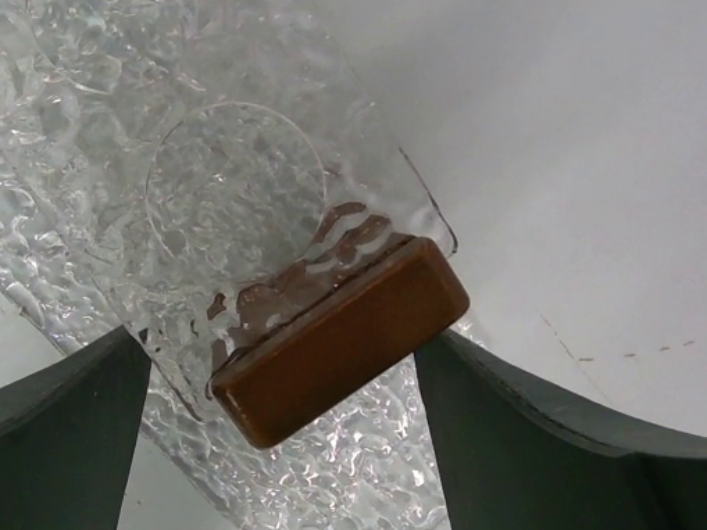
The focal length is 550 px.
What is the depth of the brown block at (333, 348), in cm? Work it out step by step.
Actual span ≈ 5.8 cm
Edges: (232, 418), (450, 268)
Span in the image = √((450 - 232)² + (418 - 268)²) = 265 px
Depth = focal length × actual span / span in the image = 550 × 5.8 / 265 = 12.0 cm
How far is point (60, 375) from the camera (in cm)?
10.2
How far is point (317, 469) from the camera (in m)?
0.204
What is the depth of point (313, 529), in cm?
20.6
